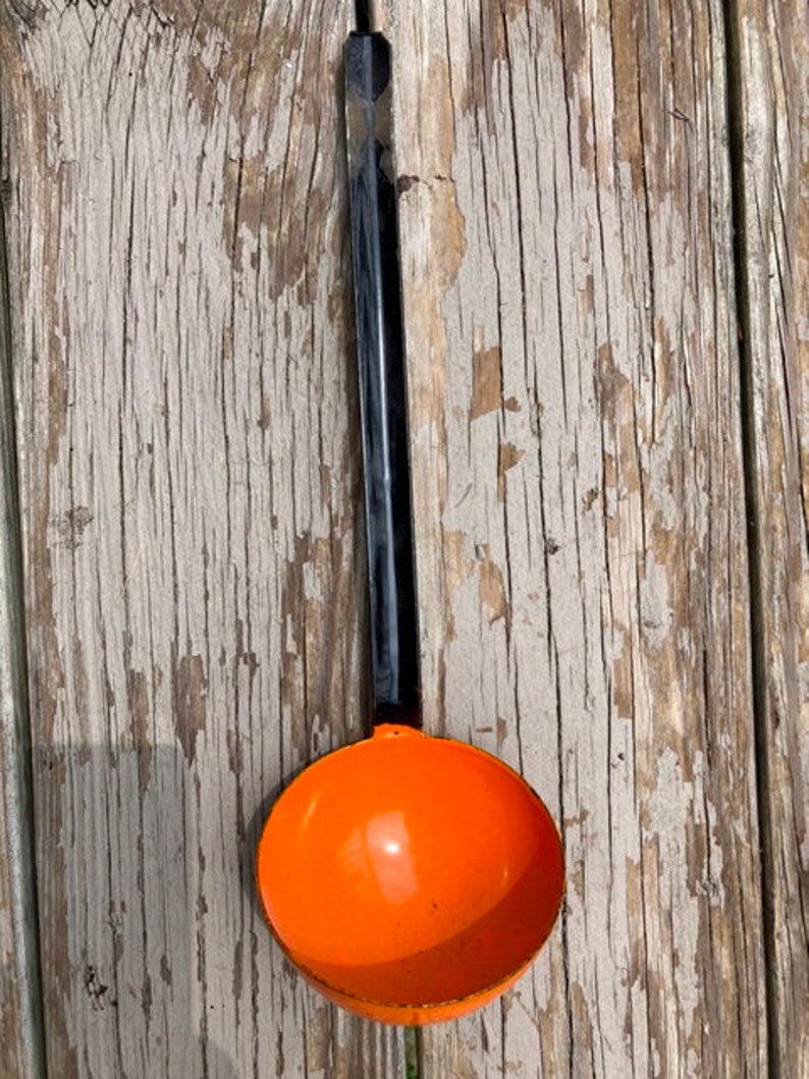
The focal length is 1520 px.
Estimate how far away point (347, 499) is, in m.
0.508
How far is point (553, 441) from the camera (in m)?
0.506
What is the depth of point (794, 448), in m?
0.511
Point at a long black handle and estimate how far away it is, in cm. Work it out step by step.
Location: (383, 378)
Endpoints: (367, 33), (399, 717)
Apparent span = sqrt((399 - 367)**2 + (717 - 33)**2) = 685 px
Actual span ~ 22.1 cm
Distance = focal length * actual span / apparent span = 1520 * 22.1 / 685 = 49.0 cm
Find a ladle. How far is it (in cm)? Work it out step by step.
Location: (400, 803)
Endpoints: (363, 33), (416, 1022)
Apparent span = sqrt((416 - 363)**2 + (1022 - 33)**2) = 990 px
Actual span ~ 32.2 cm
Distance = focal length * actual span / apparent span = 1520 * 32.2 / 990 = 49.4 cm
